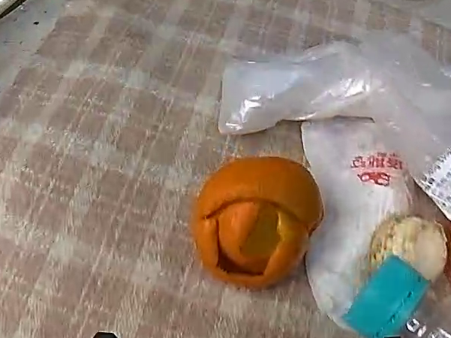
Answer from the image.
Tell me the distance from the viewpoint to the teal cap seen at (386, 301). Measure in cm.
=> The distance from the camera to the teal cap seen at (386, 301) is 15.7 cm.
what length is the teal cap seen at (386, 301)
Measure in cm.
=> Judging from the image, the teal cap seen at (386, 301) is about 3.1 cm long.
